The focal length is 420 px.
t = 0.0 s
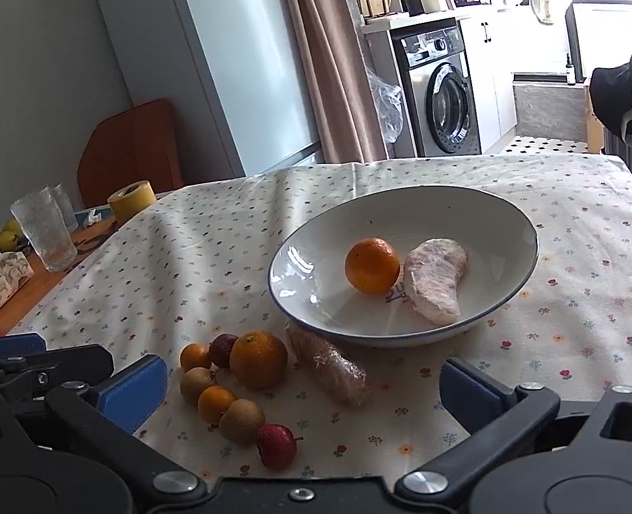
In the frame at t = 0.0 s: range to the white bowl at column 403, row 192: 38.8 cm
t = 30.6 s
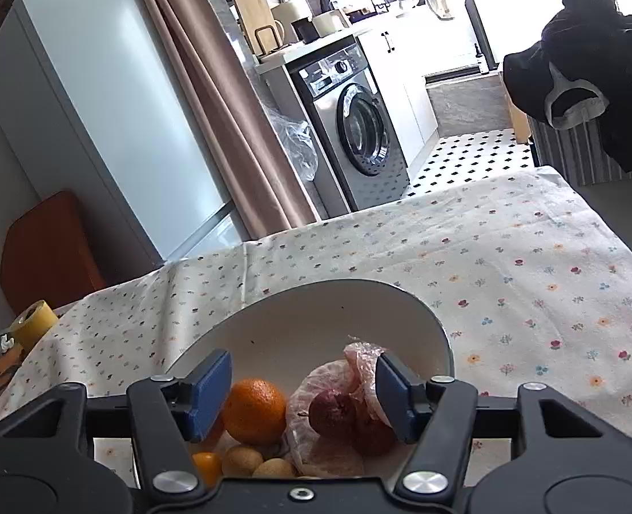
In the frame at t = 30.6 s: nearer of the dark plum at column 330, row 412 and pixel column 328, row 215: The dark plum at column 330, row 412
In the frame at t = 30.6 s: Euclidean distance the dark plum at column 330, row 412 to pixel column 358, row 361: 3.2 cm
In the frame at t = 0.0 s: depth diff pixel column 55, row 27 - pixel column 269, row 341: 81.3 cm
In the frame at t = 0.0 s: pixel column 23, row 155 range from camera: 111.2 cm
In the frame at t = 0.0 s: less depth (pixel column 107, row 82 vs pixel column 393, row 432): Pixel column 393, row 432
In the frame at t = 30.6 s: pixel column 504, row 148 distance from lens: 210.0 cm
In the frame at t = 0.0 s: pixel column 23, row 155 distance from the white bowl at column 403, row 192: 128.3 cm
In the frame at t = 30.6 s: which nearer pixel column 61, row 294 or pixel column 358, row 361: Pixel column 358, row 361
